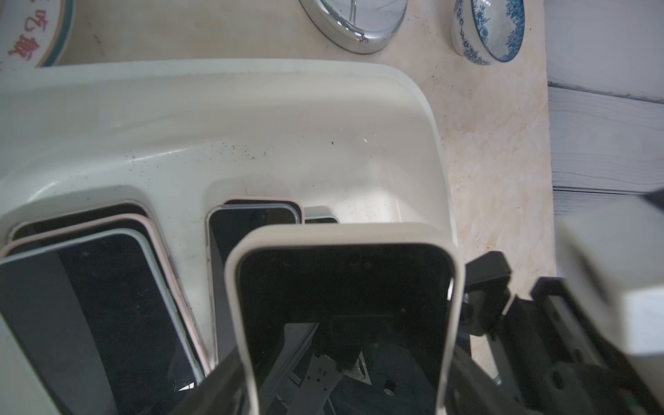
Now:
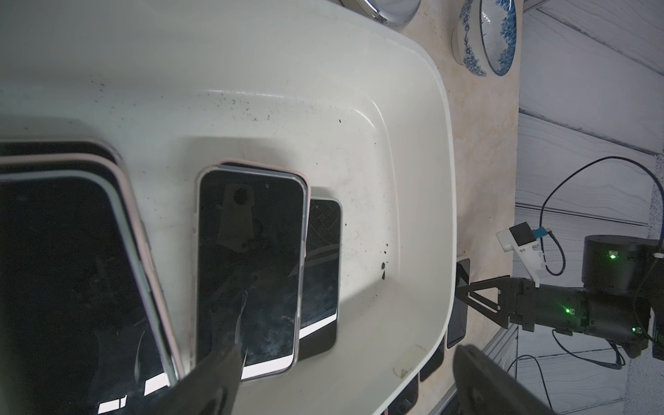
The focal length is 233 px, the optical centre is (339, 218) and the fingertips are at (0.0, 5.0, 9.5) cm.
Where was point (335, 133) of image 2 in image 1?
[328, 155]
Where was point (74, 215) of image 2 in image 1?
[119, 261]
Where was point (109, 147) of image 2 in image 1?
[141, 204]
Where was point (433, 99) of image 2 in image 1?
[414, 111]
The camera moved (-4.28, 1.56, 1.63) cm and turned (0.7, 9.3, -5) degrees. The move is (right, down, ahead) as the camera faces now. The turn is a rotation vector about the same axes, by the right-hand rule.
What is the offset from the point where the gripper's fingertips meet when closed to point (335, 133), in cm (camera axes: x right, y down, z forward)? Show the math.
Same point in image 1: (328, 155)
Lens distortion: small
Corrected for the turn = (328, 155) rotated by (-0.7, -9.3, 5) degrees = (295, 154)
Shift in x = 295 - 335 = -40 px
Pixels from centre = 295 - 339 = -44 px
Depth = (focal length · move right - pixels from centre · move ahead) / shift = (233 · (-4.28) - (-44) · 1.63) / (-40) = (-997.24 - (-71.72)) / (-40) = -925.52 / (-40) = 23.1 cm
Right of the camera ≈ -0.4 cm
Down from the camera ≈ -7.9 cm
Offset = (right, down, depth) - fingertips = (-0.4, -7.9, 23.1) - (0.0, 5.0, 9.5) = (-0.4, -12.9, 13.6) cm
Is that point where the fingertips would close? no
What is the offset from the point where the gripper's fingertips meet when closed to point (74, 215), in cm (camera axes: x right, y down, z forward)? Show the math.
Same point in image 1: (119, 261)
Lens distortion: small
Corrected for the turn = (119, 261) rotated by (-0.7, -9.3, 5) degrees = (29, 248)
Shift in x = 29 - 74 = -45 px
Pixels from centre = 29 - 339 = -310 px
Depth = (focal length · move right - pixels from centre · move ahead) / shift = (233 · (-4.28) - (-310) · 1.63) / (-45) = (-997.24 - (-505.3)) / (-45) = -491.94 / (-45) = 10.9 cm
Right of the camera = (x - centre x) · depth / focal length = (74 - 339) · 10.9 / 233 = -12.4 cm
Down from the camera = (y - centre y) · depth / focal length = (215 - 218) · 10.9 / 233 = -0.1 cm
Offset = (right, down, depth) - fingertips = (-12.4, -0.1, 10.9) - (0.0, 5.0, 9.5) = (-12.4, -5.1, 1.4) cm
Is that point where the fingertips would close? no
